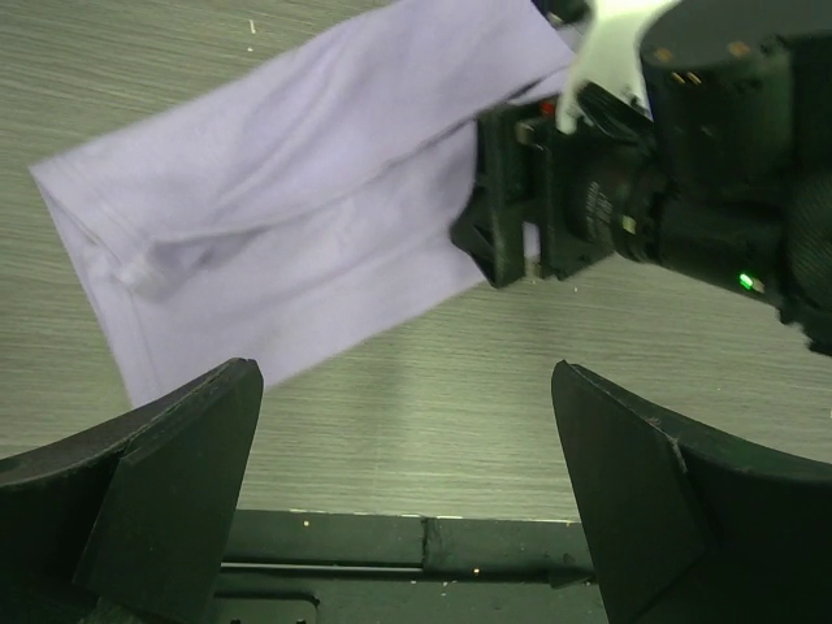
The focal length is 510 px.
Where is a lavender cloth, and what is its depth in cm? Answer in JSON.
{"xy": [264, 221], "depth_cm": 34.9}
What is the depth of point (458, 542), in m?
0.357
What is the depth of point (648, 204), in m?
0.216
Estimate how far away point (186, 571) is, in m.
0.102
